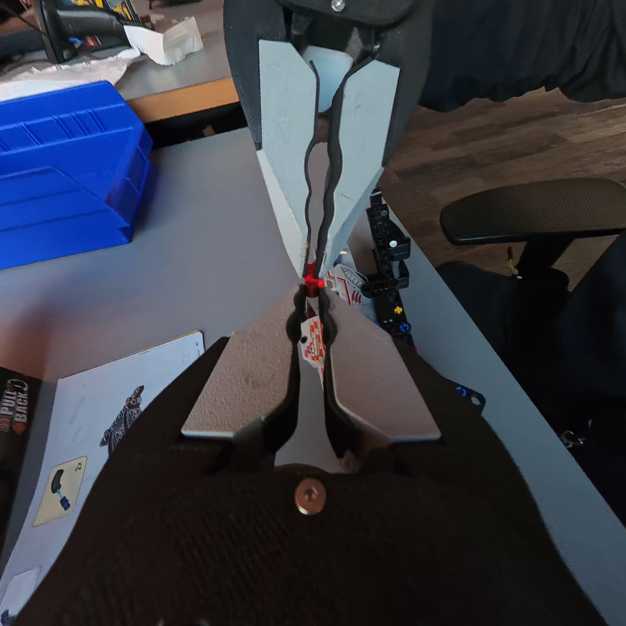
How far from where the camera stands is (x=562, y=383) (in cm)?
22.9

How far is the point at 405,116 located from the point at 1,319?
0.417 metres

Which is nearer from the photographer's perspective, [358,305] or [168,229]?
[358,305]

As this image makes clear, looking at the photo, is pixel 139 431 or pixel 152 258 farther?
pixel 152 258

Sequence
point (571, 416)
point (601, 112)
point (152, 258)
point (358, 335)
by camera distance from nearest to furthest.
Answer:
point (358, 335) < point (571, 416) < point (152, 258) < point (601, 112)

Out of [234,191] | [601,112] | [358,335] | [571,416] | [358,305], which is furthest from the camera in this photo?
[601,112]

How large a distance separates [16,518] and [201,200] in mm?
345

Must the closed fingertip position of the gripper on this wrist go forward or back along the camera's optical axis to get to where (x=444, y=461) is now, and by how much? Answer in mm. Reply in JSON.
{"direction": "back", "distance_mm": 93}

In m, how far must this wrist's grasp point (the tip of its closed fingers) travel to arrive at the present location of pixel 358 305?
0.037

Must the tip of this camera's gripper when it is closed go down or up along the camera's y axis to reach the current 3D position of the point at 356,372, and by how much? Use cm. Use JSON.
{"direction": "down", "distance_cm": 3.3}

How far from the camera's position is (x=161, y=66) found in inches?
17.87

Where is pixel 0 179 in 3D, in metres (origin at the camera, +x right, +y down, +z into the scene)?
(-0.275, -0.117, 0.231)

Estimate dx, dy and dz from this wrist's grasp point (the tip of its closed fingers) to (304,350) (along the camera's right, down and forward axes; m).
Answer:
(-0.005, 0.040, 0.024)

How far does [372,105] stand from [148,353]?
0.251 meters

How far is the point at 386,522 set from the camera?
46 millimetres

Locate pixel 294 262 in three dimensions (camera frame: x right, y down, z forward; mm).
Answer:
(-10, -28, 143)

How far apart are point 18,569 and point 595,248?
166.8 centimetres

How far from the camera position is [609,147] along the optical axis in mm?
1416

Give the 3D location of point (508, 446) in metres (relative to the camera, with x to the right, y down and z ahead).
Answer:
(0.129, 0.088, 0.174)

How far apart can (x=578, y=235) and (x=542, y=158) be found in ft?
5.315

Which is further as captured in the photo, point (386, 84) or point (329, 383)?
point (386, 84)

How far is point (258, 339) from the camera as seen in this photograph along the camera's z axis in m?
0.094

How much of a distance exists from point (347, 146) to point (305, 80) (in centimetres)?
3.1

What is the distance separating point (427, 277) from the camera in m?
0.251

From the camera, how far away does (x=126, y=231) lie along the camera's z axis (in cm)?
31.5

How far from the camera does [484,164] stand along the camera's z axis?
1436mm

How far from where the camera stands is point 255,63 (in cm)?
11.1
